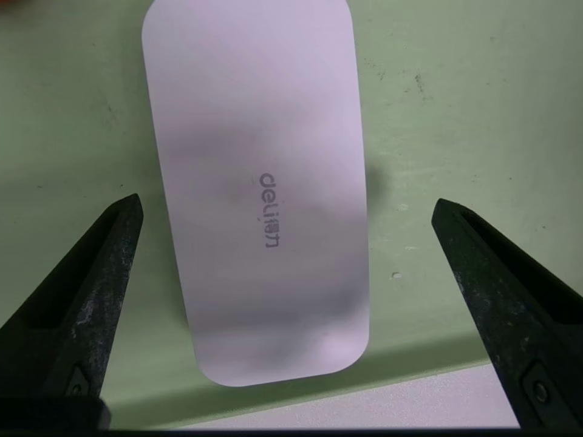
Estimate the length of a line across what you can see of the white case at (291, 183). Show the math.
Physical size ≈ 6.0 cm
Edges: (165, 196), (365, 177)
Apparent size = √((365 − 165)² + (196 − 177)²) = 201 px
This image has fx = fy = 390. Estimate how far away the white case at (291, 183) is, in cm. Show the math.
Distance = focal length × physical size / apparent size = 390 × 6.0 / 201 = 11.6 cm
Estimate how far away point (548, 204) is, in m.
0.16
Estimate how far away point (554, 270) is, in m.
0.17
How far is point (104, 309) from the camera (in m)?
0.09
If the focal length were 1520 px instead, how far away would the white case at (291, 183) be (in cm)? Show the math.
Distance = focal length × physical size / apparent size = 1520 × 6.0 / 201 = 45.4 cm
